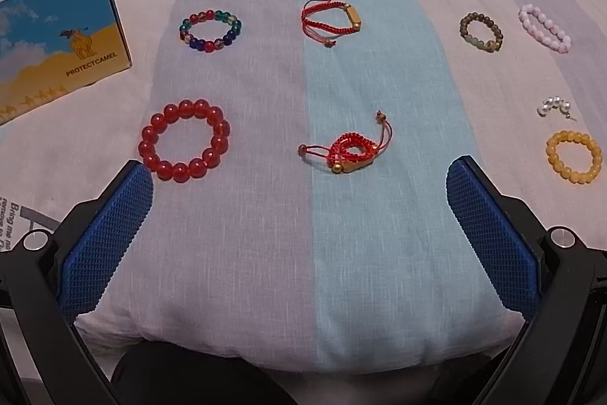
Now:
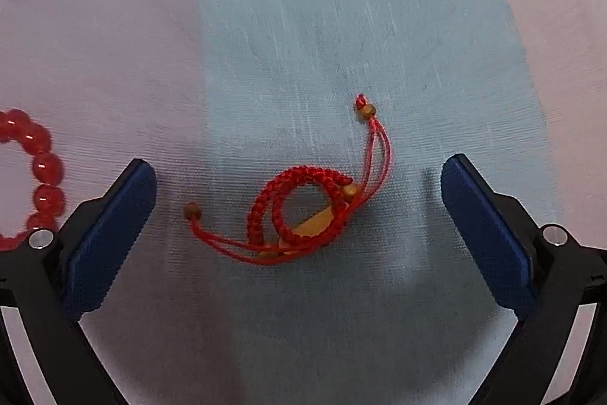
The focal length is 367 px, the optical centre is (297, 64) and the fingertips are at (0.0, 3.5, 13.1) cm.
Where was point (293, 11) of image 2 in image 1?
[348, 77]
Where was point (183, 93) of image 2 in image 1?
[297, 104]
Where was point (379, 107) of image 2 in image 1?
[387, 117]
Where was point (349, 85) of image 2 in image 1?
[373, 108]
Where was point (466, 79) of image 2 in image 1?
[429, 110]
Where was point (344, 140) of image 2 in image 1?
[370, 130]
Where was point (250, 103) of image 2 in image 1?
[327, 112]
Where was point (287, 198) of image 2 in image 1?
[345, 146]
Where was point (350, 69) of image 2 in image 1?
[374, 102]
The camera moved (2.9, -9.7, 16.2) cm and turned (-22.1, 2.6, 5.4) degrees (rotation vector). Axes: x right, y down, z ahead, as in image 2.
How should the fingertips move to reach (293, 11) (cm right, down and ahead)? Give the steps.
Same point in image 1: (348, 77)
Lens distortion: small
With the camera's turn undone = (348, 77) rotated by (22.1, -2.6, -5.4) degrees = (328, -74)
Disparity in y = -74 - 11 = -85 px
Pixels from centre = -74 - 64 = -138 px
Depth = (focal length × move down - pixels from centre × move ahead) / disparity = (367 × (-9.7) - (-138) × 16.2) / (-85) = (-3559.9 - (-2235.6)) / (-85) = -1324.3 / (-85) = 15.6 cm
Right of the camera = (x - centre x) × depth / focal length = (293 - 297) × 15.6 / 367 = -0.2 cm
Down from the camera = (y - centre y) × depth / focal length = (11 - 64) × 15.6 / 367 = -2.3 cm
Offset = (right, down, depth) - fingertips = (-0.2, -2.3, 15.6) - (0.0, 3.5, 13.1) = (-0.2, -5.8, 2.5) cm
Is that point where the fingertips would close? no
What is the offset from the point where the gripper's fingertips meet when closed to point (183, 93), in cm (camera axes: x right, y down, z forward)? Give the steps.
Same point in image 1: (297, 104)
Lens distortion: small
With the camera's turn undone = (297, 104) rotated by (22.1, -2.6, -5.4) degrees = (277, -40)
Disparity in y = -40 - 93 = -133 px
Pixels from centre = -40 - 64 = -104 px
Depth = (focal length × move down - pixels from centre × move ahead) / disparity = (367 × (-9.7) - (-104) × 16.2) / (-133) = (-3559.9 - (-1684.8)) / (-133) = -1875.1 / (-133) = 14.1 cm
Right of the camera ≈ -4.6 cm
Down from the camera ≈ 1.1 cm
Offset = (right, down, depth) - fingertips = (-4.6, 1.1, 14.1) - (0.0, 3.5, 13.1) = (-4.6, -2.4, 1.0) cm
Is that point where the fingertips would close? no
